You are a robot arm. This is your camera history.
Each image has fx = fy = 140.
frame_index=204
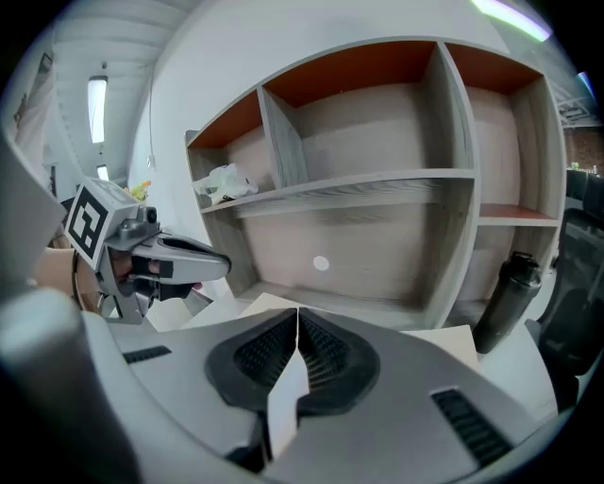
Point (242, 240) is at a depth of 54 centimeters.
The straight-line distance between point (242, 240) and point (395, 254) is 52 centimeters.
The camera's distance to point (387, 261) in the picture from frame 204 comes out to 33 centimeters.
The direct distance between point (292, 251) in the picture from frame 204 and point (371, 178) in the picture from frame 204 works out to 33 centimeters.
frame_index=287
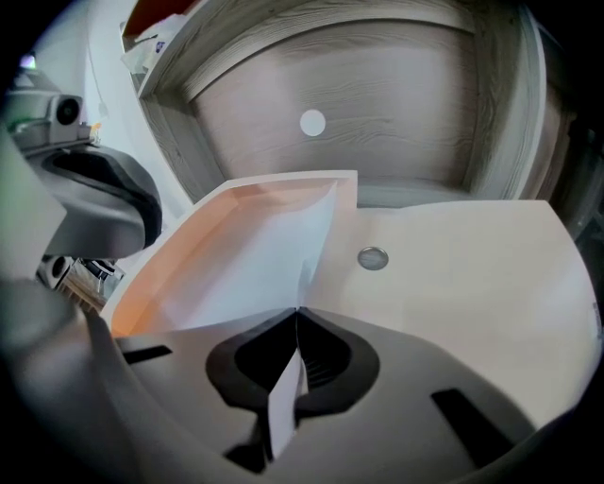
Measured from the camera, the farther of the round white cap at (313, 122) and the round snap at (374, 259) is the round white cap.
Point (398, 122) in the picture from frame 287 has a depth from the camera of 17 centimeters.
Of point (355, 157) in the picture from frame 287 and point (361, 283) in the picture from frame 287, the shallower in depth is point (361, 283) in the picture from frame 287.
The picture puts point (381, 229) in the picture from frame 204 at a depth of 31 centimeters.
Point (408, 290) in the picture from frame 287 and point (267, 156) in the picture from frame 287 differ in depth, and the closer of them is point (408, 290) in the picture from frame 287.
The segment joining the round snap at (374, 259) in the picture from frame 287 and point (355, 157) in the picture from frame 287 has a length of 22 centimeters.
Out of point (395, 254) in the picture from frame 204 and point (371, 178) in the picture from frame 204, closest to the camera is point (371, 178) in the picture from frame 204.
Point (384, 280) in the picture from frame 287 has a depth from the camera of 11 centimeters.
